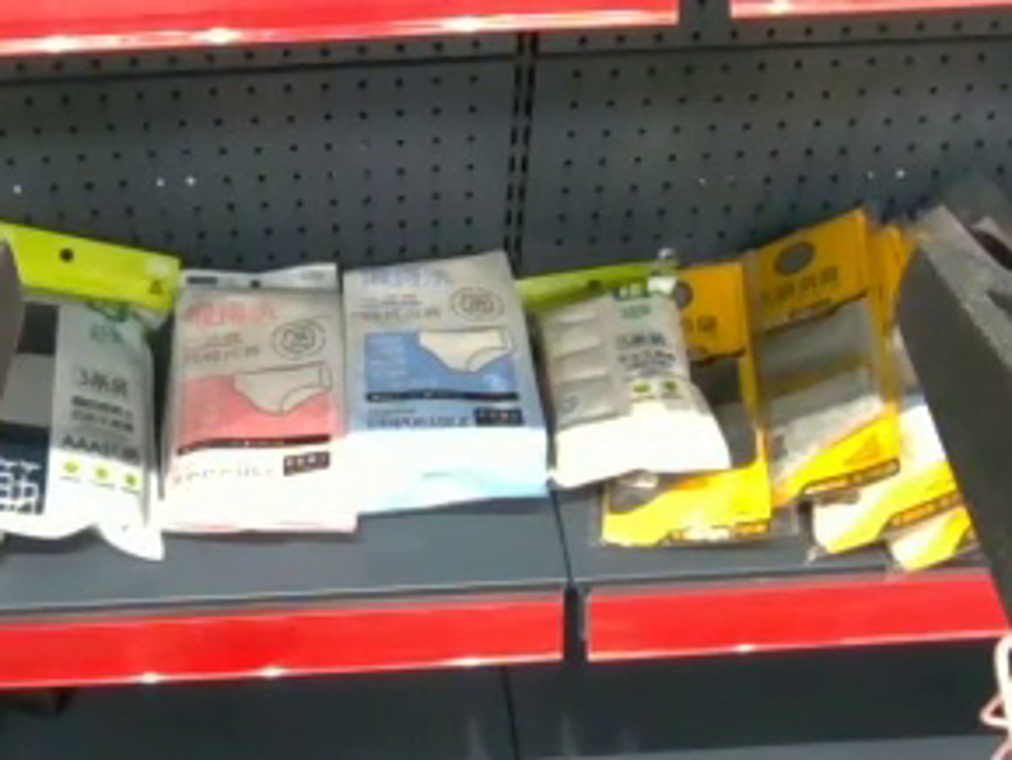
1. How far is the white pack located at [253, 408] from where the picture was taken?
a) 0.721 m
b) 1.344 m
a)
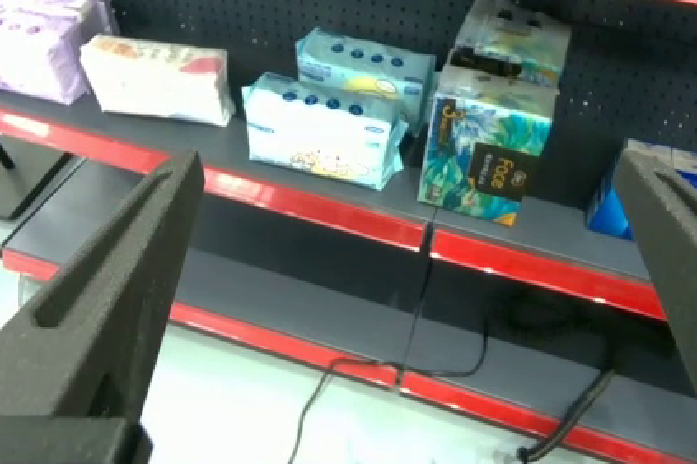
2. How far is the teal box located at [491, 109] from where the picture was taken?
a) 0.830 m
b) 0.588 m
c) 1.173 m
b)
